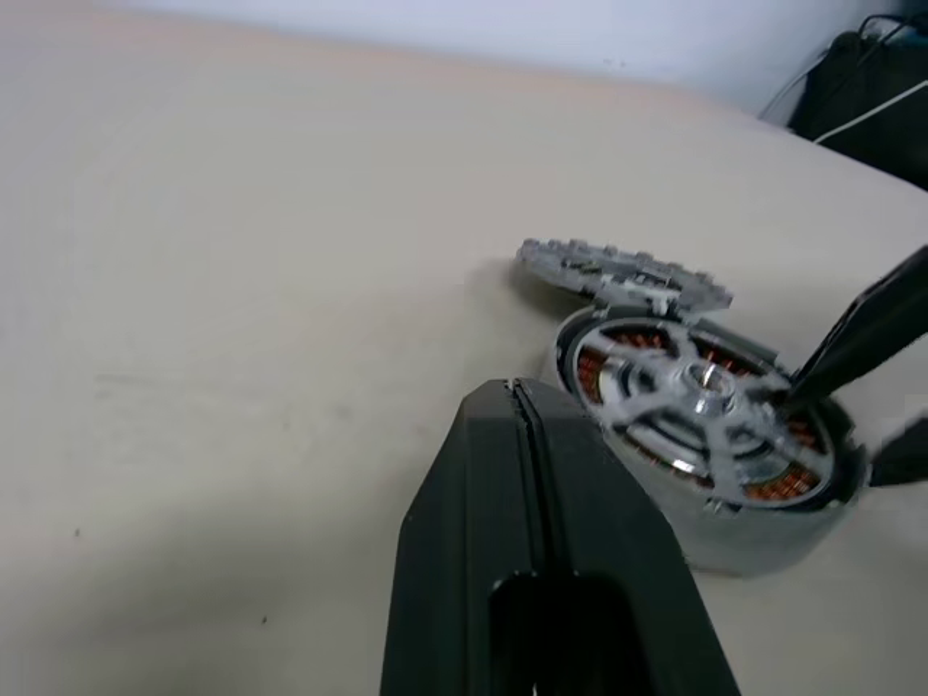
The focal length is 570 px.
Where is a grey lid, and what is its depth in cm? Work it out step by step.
Location: (614, 276)
Edge pixels: (516, 258), (731, 299)
Size in pixels = √((731 - 516)² + (299 - 258)²) = 219 px
Real size ≈ 9.1 cm
Depth = focal length × real size / size in pixels = 570 × 9.1 / 219 = 23.7 cm
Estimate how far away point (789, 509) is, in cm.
14.4
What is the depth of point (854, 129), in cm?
81.0
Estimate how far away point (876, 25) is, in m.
0.819
